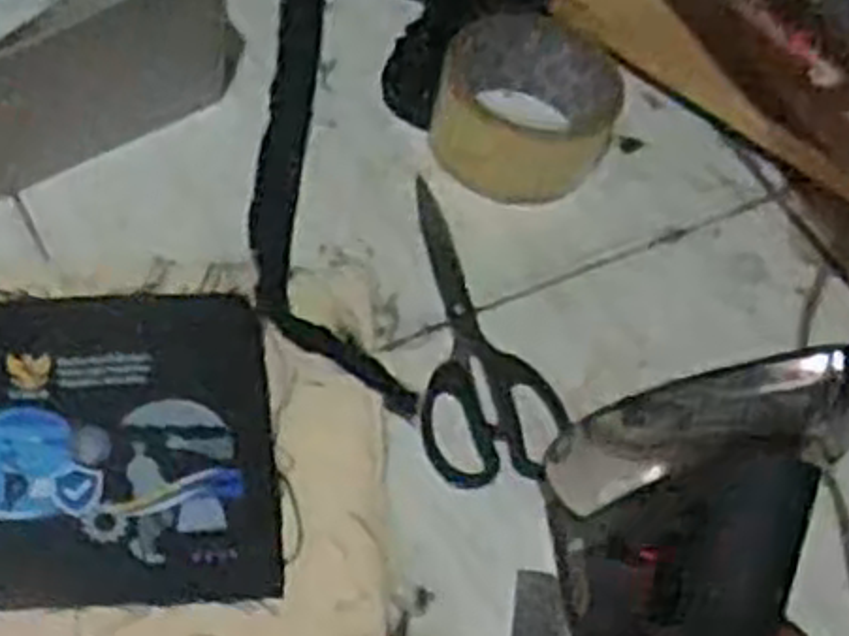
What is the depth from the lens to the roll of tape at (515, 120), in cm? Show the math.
Edge pixels: (433, 108), (623, 108)
Actual span across the view ~ 10.8 cm
Span in pixels = 623 - 433 = 190 px
Focal length ~ 1260 px
Depth = focal length * actual span / span in pixels = 1260 * 10.8 / 190 = 71.6 cm
